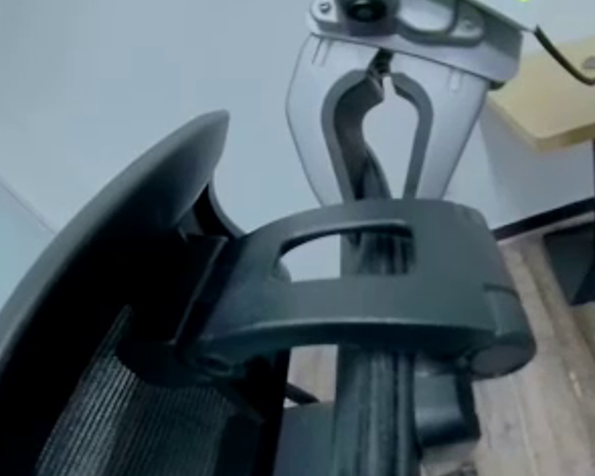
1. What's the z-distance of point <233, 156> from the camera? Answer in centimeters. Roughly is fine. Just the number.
135
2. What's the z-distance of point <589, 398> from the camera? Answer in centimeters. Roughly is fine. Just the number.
58
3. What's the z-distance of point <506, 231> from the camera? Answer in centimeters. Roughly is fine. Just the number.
129
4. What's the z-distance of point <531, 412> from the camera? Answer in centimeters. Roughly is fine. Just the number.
69
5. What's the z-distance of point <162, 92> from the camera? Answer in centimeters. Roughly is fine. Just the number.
122
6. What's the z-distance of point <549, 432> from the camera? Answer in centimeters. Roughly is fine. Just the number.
60
